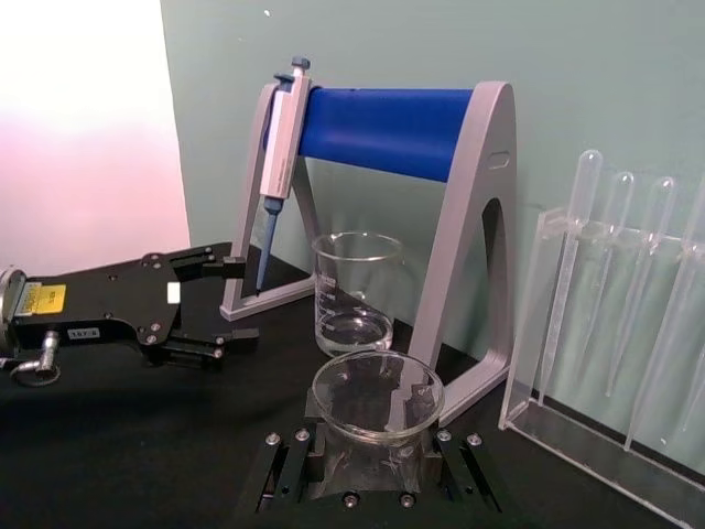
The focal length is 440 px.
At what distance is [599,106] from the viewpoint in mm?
321

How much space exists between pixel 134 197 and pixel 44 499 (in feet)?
2.479

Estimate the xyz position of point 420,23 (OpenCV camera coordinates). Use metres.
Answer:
(0.069, -0.236, 0.422)

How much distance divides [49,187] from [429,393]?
36.43 inches

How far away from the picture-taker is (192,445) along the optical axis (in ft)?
1.107

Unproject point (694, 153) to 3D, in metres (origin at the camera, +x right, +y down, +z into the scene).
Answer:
(0.229, -0.074, 0.285)

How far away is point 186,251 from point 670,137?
1.182ft

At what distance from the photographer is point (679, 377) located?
1.050ft

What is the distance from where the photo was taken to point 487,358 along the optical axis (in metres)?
0.430

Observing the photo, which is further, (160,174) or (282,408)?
(160,174)

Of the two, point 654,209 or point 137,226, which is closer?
point 654,209

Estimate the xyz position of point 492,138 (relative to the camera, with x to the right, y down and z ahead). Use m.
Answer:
(0.097, -0.086, 0.294)

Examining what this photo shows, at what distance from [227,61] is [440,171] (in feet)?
1.806

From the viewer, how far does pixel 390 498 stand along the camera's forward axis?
0.360ft

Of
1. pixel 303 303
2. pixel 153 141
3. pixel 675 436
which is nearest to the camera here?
pixel 675 436

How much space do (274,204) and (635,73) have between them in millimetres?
315

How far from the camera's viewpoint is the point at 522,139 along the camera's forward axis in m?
0.372

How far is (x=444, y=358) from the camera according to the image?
0.463m

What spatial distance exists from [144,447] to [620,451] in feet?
1.221

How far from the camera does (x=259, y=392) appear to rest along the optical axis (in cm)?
39.9

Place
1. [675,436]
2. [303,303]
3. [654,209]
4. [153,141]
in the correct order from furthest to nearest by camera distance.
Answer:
[153,141] > [303,303] > [675,436] > [654,209]

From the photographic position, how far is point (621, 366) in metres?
0.350

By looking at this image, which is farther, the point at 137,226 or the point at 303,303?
the point at 137,226
